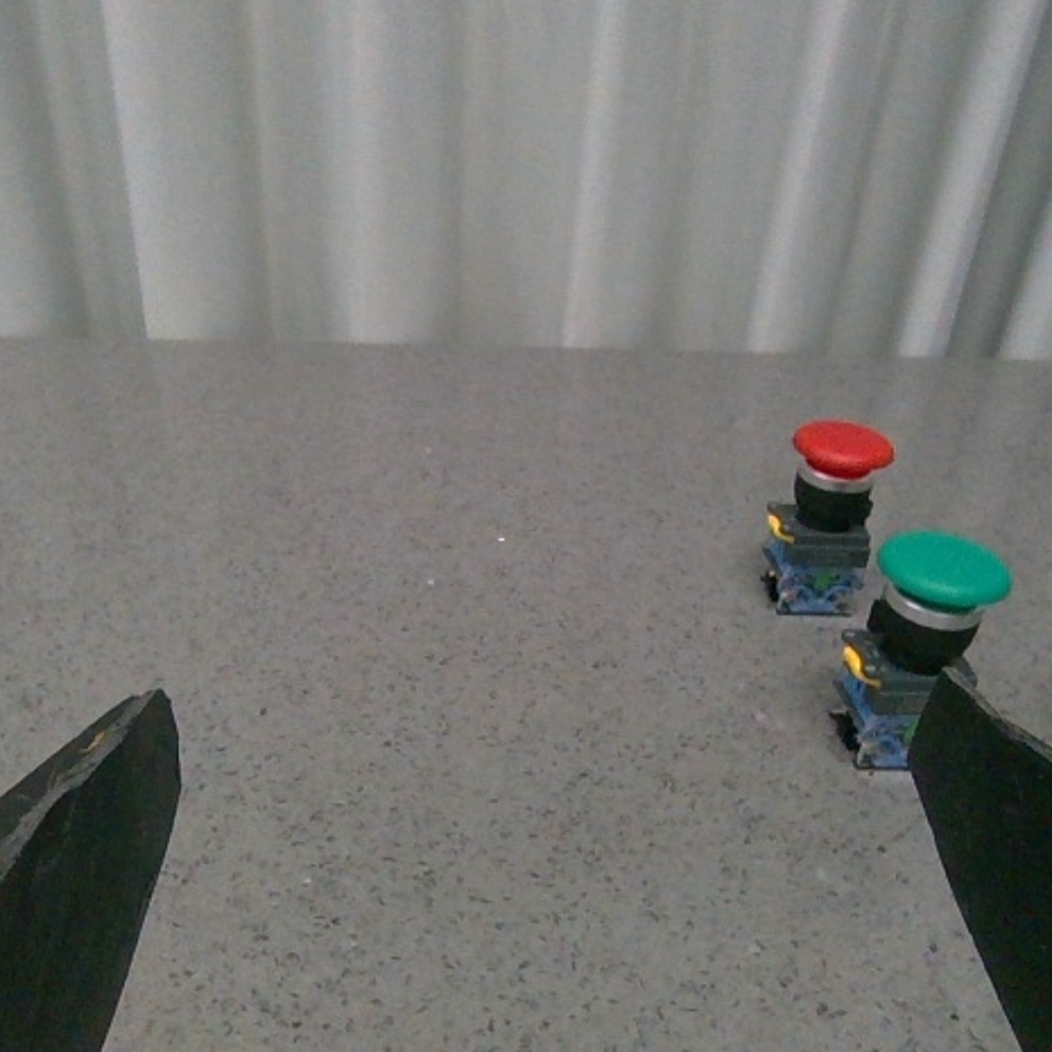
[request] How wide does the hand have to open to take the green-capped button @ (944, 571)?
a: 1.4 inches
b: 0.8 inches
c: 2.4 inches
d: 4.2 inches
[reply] a
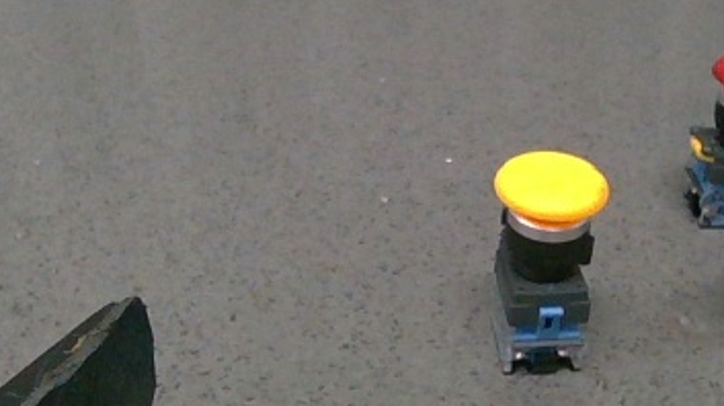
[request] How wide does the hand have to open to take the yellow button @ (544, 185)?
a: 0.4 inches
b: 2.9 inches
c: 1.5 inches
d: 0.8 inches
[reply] c
